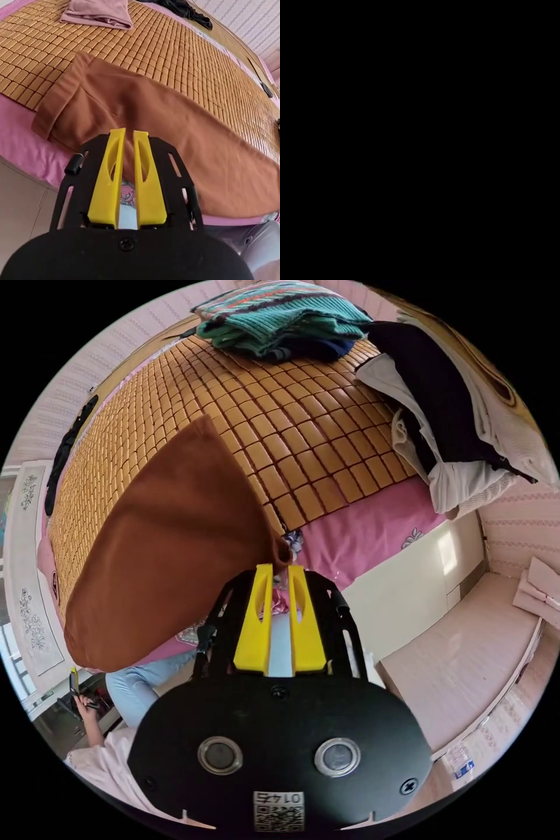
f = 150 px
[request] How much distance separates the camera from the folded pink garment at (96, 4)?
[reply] About 355 mm
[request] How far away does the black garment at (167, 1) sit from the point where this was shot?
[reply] About 661 mm
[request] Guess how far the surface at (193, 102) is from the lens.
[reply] About 367 mm
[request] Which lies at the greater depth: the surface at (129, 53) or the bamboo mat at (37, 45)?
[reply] The surface at (129, 53)
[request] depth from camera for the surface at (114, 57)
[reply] About 359 mm
